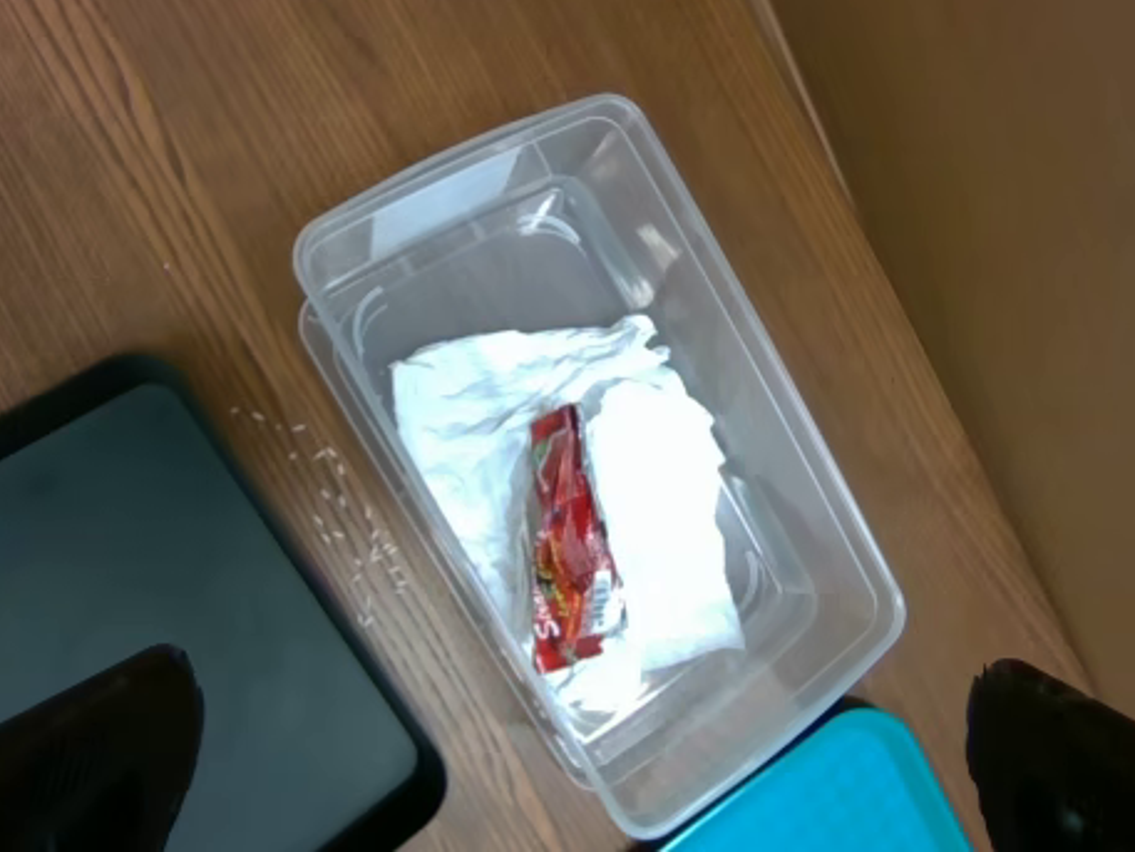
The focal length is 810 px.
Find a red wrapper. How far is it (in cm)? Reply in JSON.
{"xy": [577, 594], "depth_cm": 41.0}
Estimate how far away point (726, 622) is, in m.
0.475
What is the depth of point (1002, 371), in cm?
53.0
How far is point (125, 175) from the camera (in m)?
0.413
